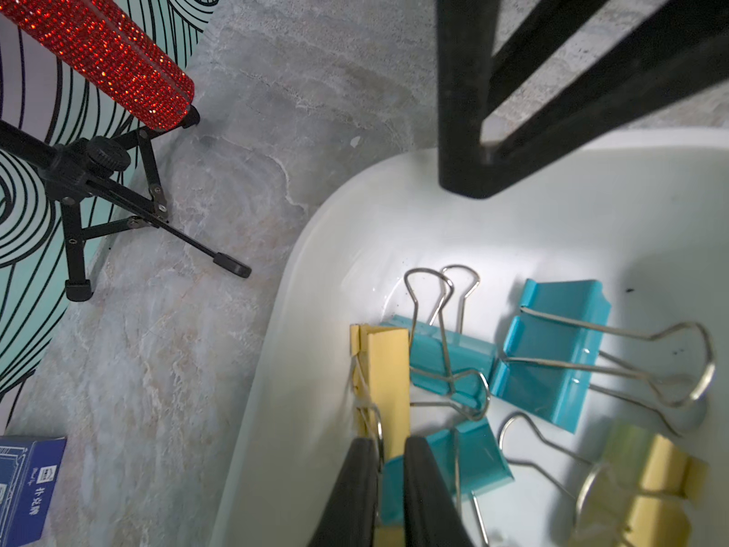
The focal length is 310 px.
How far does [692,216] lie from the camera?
86 mm

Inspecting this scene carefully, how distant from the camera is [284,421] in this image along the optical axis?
0.372 feet

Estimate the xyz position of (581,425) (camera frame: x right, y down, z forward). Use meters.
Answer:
(0.087, 0.057, 0.114)

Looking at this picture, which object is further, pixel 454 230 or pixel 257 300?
pixel 257 300

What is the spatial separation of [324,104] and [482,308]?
195mm

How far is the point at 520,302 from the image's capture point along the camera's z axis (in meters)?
0.130

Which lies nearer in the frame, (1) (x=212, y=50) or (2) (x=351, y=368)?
(2) (x=351, y=368)

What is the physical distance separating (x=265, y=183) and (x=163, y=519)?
8.37 inches

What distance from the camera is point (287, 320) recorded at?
0.114 m

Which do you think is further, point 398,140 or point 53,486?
point 53,486

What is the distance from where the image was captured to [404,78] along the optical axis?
0.716 feet

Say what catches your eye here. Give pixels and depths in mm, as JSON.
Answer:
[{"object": "yellow binder clip", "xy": [385, 370], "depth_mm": 126}]

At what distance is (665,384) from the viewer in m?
0.106

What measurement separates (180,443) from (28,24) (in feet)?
0.693

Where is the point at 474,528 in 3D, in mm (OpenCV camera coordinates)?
(45, 97, 119)

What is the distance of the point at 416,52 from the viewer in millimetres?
221

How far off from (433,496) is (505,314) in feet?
0.289

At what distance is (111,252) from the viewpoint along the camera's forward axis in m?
0.303
